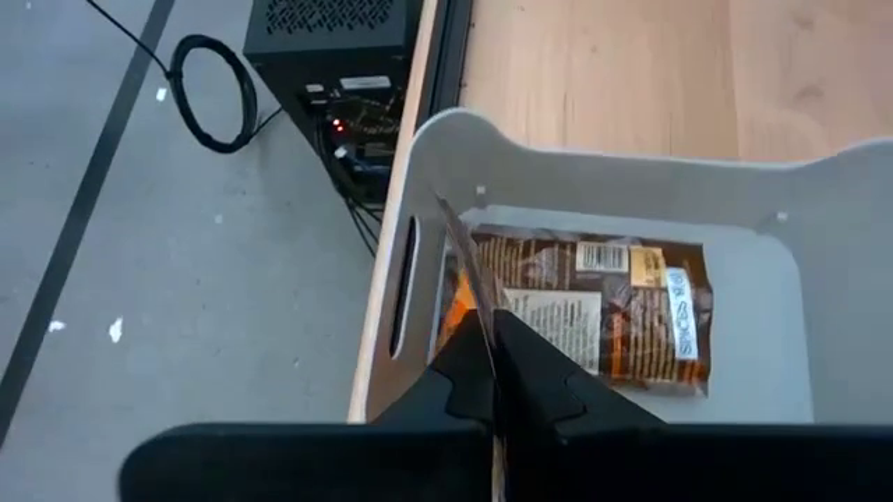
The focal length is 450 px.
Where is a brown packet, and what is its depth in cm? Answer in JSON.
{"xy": [611, 293], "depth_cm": 20.8}
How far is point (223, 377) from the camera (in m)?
1.06
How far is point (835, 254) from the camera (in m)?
0.20
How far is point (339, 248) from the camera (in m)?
1.13
